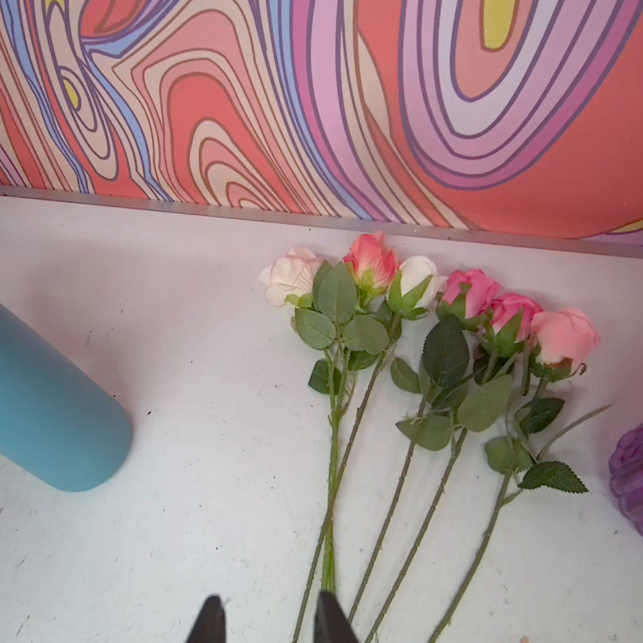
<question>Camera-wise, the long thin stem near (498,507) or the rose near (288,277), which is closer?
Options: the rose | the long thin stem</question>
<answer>the long thin stem</answer>
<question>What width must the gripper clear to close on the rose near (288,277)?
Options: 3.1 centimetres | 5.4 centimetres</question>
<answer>5.4 centimetres</answer>
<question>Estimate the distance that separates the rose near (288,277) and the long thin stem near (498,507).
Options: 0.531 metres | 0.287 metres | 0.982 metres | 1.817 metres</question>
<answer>0.287 metres</answer>
